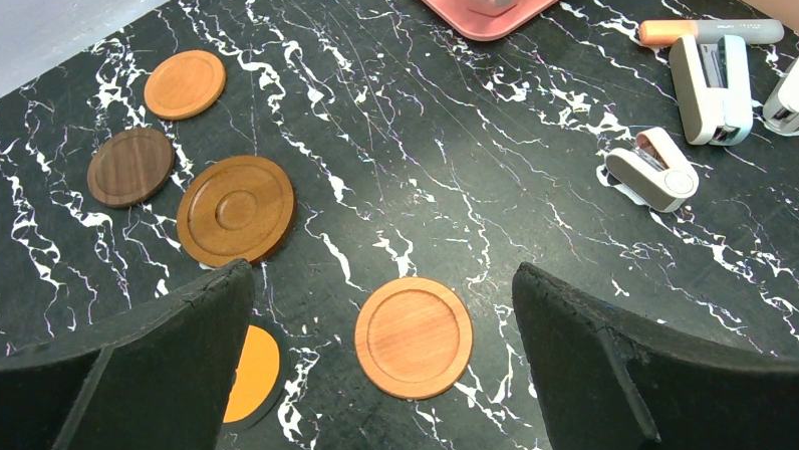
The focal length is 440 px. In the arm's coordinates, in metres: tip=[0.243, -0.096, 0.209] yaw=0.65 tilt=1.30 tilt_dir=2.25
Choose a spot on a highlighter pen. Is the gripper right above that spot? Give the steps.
Highlighter pen: pixel (761, 31)
Spot straight below the gripper: (413, 346)
Offset right in the image ≈ 0.319 m
Offset up in the image ≈ 0.264 m
Image right, in the arm's axes = (cos(yaw), sin(yaw)) = (cos(0.65), sin(0.65)) = (0.796, 0.605)
Image up, in the arm's axes = (-sin(yaw), cos(yaw)) = (-0.605, 0.796)
Move = offset right × image right + offset up × image up = 0.319 × (0.796, 0.605) + 0.264 × (-0.605, 0.796) = (0.094, 0.403) m
Target = tip + move = (0.243, -0.096) + (0.094, 0.403) = (0.337, 0.307) m
Length of the move = √(0.094² + 0.403²) = 0.414 m
Lined up (within 0.02 m)? 0.414 ≥ 0.02, so no
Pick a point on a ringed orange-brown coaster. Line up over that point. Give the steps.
Ringed orange-brown coaster: pixel (413, 327)
Spot straight below the gripper: (413, 346)
Offset right in the image ≈ 0.000 m
Offset up in the image ≈ 0.013 m
Image right, in the arm's axes = (cos(yaw), sin(yaw)) = (cos(0.65), sin(0.65)) = (0.796, 0.605)
Image up, in the arm's axes = (-sin(yaw), cos(yaw)) = (-0.605, 0.796)
Move = offset right × image right + offset up × image up = 0.000 × (0.796, 0.605) + 0.013 × (-0.605, 0.796) = (-0.008, 0.010) m
Target = tip + move = (0.243, -0.096) + (-0.008, 0.010) = (0.235, -0.086) m
Length of the move = √((-0.008)² + 0.010²) = 0.013 m
Lined up before the move (within 0.02 m)? 0.013 < 0.02, so yes
